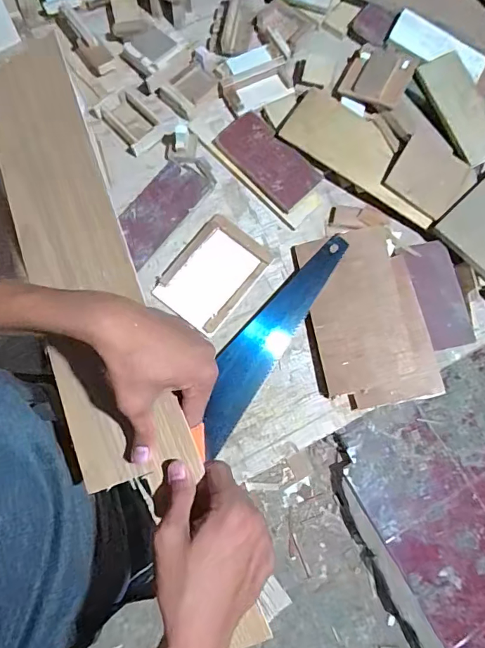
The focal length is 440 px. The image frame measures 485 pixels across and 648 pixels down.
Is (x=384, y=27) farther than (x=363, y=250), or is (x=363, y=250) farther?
(x=384, y=27)

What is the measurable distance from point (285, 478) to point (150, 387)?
3.704 feet

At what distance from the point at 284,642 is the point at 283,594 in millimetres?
121

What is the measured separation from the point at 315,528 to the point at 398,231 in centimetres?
96.7

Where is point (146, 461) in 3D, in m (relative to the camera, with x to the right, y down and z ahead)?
(-0.081, 0.116, 0.378)

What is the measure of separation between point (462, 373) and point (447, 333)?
0.729 m

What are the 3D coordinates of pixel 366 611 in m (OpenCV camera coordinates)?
(0.358, 0.826, 1.285)

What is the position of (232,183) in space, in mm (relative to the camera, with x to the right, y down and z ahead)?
(-19, -262, 816)

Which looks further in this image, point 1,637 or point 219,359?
point 219,359

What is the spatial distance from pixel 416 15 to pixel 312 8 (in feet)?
0.671

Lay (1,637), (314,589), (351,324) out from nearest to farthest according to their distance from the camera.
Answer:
(1,637) < (351,324) < (314,589)

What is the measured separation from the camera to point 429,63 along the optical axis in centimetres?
82.0

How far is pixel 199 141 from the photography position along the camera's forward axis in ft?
2.696

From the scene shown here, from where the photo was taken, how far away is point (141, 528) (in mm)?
567

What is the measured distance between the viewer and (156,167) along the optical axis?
823 millimetres

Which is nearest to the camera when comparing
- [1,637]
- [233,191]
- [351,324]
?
[1,637]

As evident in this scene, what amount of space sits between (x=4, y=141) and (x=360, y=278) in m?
0.553

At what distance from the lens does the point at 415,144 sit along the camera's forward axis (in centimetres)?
79.1

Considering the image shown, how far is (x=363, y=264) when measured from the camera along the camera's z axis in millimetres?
762

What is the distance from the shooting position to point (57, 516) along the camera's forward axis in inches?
14.51

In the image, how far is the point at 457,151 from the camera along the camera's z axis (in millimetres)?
795

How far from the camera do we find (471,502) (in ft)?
4.147

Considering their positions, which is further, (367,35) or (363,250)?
(367,35)
